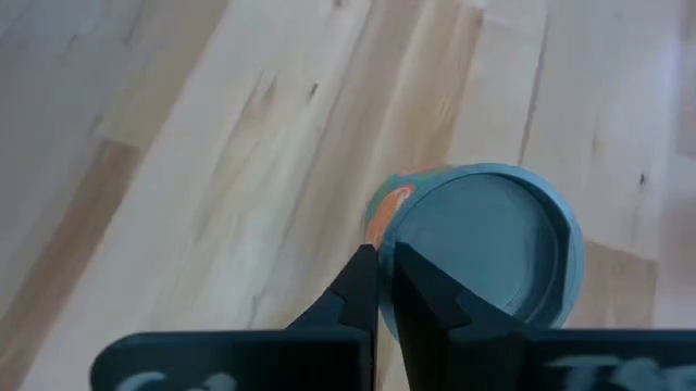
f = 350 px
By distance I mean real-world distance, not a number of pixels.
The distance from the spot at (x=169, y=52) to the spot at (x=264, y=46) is 65 mm.
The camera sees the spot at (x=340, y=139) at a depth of 224 mm.
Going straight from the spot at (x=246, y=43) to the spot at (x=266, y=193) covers 110 mm.
